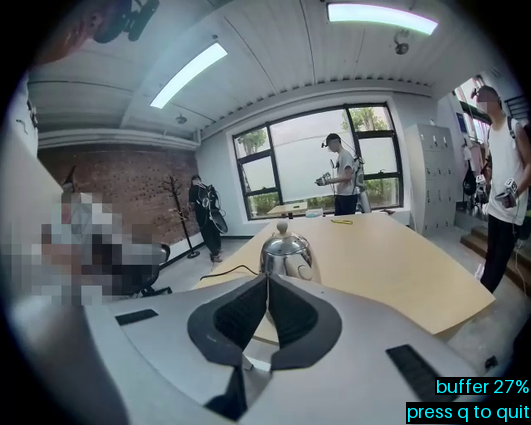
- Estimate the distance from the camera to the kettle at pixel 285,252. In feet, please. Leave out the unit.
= 0.7
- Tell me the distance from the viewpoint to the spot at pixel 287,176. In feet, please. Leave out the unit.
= 8.6
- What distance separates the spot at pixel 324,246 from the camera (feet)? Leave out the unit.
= 1.9
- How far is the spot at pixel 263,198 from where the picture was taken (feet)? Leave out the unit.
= 9.6
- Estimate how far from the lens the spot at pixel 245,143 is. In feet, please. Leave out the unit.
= 8.9
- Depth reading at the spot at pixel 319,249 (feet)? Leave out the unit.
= 1.8
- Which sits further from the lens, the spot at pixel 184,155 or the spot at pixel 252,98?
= spot at pixel 184,155
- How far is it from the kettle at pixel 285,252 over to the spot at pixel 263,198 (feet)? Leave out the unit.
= 8.9
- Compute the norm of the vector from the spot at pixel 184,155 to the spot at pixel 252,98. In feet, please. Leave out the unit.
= 6.7
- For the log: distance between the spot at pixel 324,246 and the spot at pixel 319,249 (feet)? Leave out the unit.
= 0.1
